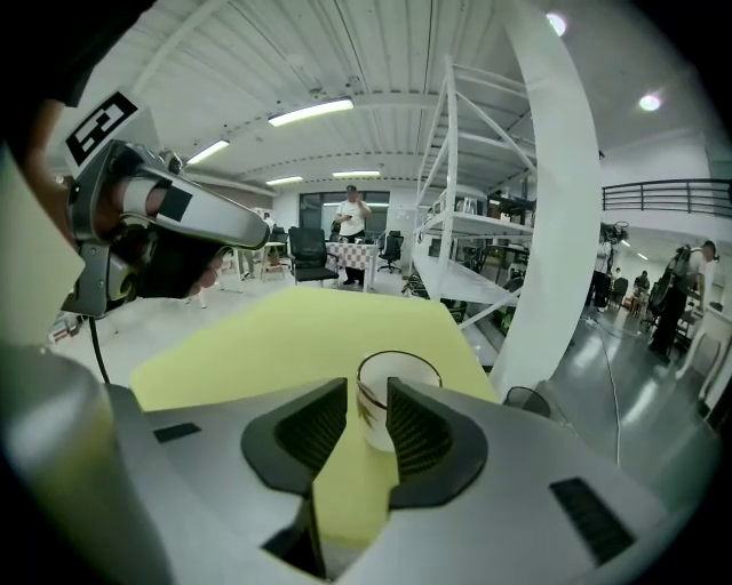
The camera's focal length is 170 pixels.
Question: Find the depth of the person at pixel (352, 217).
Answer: Approximately 2.7 meters.

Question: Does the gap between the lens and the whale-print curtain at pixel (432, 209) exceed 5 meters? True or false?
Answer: I can't spot any whale-print curtain.

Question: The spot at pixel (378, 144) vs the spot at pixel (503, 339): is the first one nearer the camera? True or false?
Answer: False

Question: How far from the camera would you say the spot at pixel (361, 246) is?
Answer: The camera is 2.3 meters from the spot at pixel (361, 246).

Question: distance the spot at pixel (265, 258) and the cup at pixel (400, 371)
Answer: Looks like 3.6 meters.

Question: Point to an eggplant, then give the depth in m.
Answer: I'd need a view that shows the eggplant, and this one doesn't.

